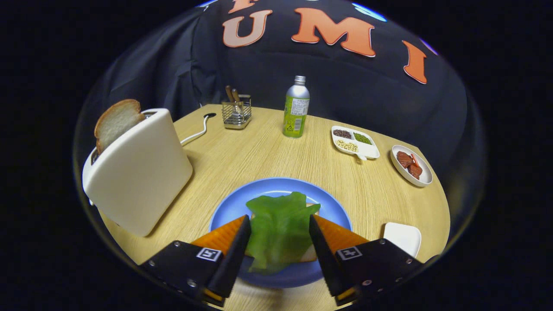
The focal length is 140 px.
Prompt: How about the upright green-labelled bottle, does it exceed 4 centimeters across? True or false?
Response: True.

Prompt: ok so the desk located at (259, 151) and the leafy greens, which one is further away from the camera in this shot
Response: desk

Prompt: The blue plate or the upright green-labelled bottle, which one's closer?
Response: blue plate

